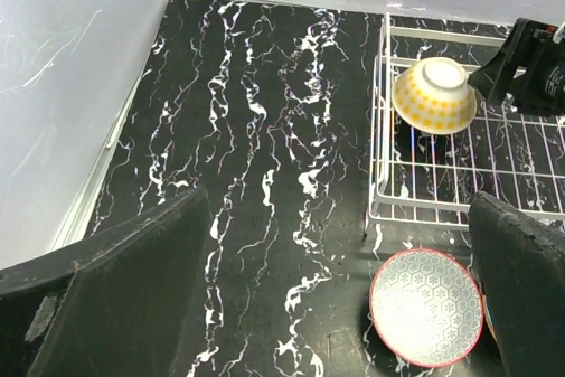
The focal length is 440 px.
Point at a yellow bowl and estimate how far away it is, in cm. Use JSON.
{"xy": [434, 99], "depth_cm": 56.1}
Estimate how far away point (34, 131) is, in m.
0.47
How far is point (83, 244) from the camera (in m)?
0.09
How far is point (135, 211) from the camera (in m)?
0.53
